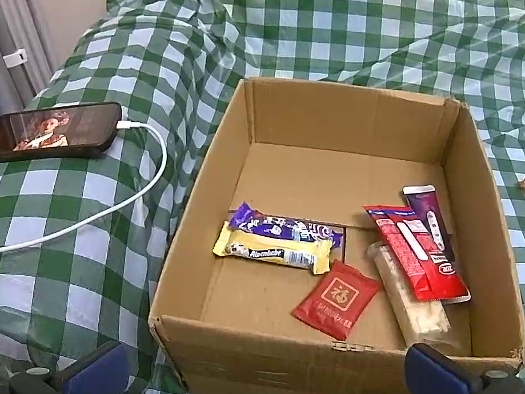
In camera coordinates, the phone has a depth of 37.6 cm.
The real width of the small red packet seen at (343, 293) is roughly 5.0 cm.
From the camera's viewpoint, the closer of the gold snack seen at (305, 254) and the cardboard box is the gold snack.
